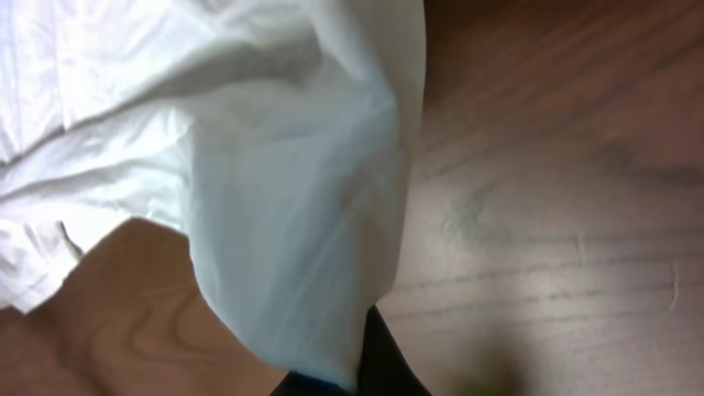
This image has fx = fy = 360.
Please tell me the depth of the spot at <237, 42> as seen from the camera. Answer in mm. Around 217 millimetres.
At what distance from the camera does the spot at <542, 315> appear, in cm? Approximately 20.6 centimetres.
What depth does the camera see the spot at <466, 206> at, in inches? It's 7.8 inches away.
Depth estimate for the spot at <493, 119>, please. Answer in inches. Roughly 7.0 inches.
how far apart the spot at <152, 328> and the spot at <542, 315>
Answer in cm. It's about 38.2 centimetres.
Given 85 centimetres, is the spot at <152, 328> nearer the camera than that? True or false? True.
